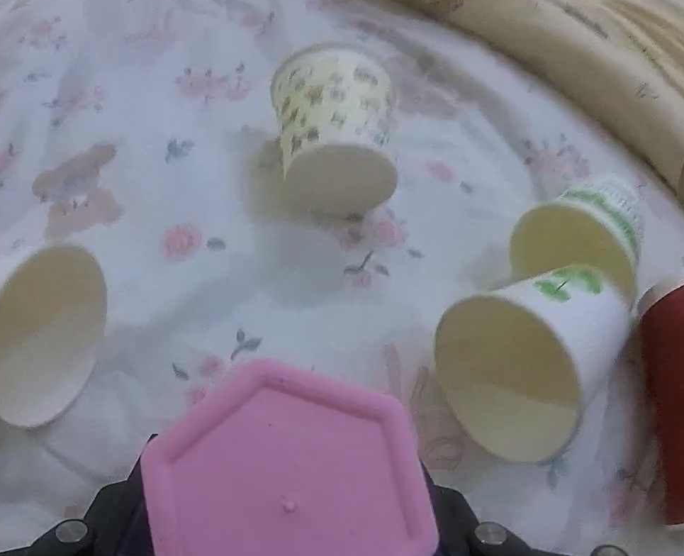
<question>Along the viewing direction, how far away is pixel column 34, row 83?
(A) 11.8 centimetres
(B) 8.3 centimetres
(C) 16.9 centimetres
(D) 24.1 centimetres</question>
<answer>D</answer>
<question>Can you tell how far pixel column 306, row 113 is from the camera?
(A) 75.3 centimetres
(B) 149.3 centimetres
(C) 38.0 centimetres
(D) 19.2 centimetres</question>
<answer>D</answer>
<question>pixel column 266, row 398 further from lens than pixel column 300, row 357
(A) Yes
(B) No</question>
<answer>B</answer>
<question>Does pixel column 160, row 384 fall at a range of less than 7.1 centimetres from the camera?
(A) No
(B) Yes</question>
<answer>A</answer>
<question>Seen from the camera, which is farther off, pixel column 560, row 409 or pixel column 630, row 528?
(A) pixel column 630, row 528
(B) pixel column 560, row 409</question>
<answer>A</answer>
